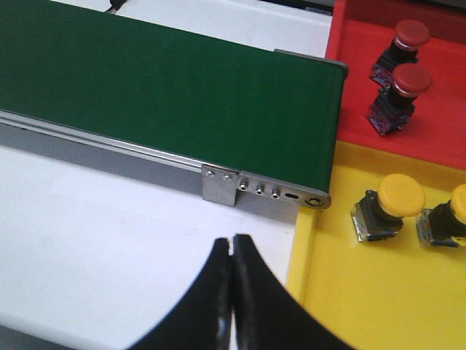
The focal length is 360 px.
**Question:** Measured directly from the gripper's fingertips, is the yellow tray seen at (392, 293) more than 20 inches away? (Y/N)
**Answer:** N.

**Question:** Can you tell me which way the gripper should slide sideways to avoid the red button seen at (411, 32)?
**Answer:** left

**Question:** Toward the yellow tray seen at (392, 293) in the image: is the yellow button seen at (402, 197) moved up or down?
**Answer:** down

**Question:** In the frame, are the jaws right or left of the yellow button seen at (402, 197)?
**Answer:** left

